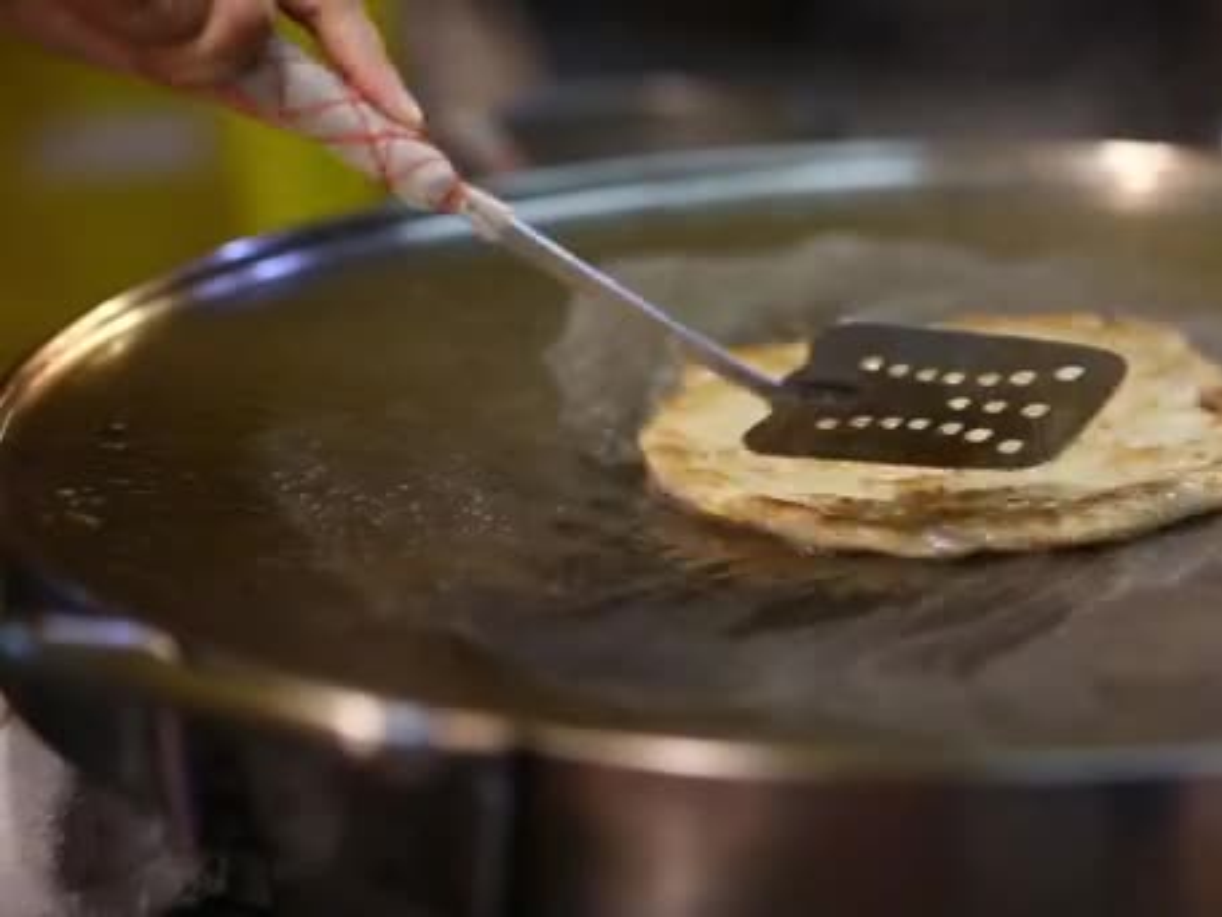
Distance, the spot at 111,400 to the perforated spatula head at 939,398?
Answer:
9.0 inches.
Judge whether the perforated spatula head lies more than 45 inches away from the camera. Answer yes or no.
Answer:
No.
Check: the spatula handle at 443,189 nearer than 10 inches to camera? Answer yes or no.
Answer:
No.
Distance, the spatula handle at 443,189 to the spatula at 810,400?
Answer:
4.6 inches.
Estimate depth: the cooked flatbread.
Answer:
31.9 inches.
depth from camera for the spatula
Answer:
34.5 inches.
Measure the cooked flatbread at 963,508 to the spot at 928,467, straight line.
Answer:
0.9 inches.
